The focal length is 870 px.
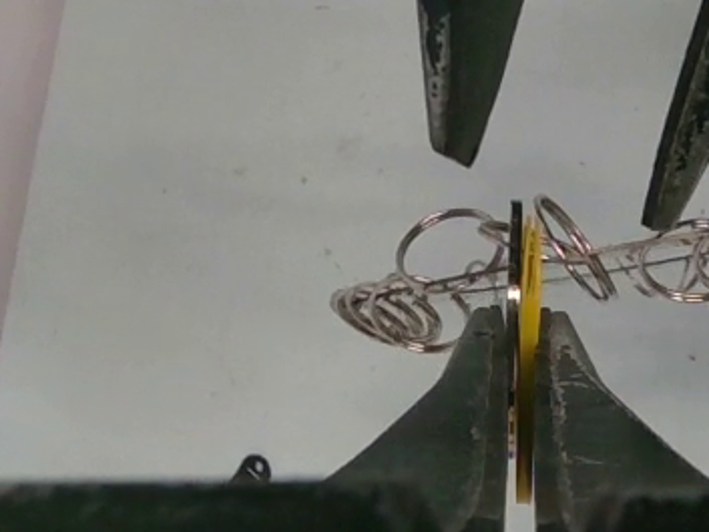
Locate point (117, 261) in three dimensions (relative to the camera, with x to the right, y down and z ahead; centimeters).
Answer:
(-15.3, -0.4, 62.2)

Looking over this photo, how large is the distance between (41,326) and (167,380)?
0.415 feet

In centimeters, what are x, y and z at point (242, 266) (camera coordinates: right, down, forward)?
(-6.6, -0.1, 55.7)

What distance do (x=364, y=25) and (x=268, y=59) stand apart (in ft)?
0.238

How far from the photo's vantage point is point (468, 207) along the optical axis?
0.463m

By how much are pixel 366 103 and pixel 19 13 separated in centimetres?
28.9

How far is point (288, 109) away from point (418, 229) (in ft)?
0.405

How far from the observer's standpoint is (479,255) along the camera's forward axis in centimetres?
46.0

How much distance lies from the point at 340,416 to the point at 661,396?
0.622ft

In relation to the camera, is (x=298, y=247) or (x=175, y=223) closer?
(x=298, y=247)

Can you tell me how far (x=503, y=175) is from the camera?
45.3 centimetres

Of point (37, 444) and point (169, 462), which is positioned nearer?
point (169, 462)

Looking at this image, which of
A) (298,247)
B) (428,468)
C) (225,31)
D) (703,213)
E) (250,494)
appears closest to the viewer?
(250,494)

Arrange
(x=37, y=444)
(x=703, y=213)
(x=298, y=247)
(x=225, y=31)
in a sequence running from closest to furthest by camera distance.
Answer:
(x=703, y=213) → (x=298, y=247) → (x=225, y=31) → (x=37, y=444)

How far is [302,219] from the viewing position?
0.531 metres

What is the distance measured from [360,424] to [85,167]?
0.926ft

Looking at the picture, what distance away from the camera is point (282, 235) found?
0.540 meters

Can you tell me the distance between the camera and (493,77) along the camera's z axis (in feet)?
0.484

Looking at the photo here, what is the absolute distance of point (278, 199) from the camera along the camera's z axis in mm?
543

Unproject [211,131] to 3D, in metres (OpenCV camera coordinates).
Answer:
(-0.088, -0.086, 0.577)

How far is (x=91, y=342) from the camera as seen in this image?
0.632 meters

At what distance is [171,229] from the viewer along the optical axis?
1.947ft

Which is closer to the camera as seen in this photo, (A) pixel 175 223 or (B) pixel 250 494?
(B) pixel 250 494
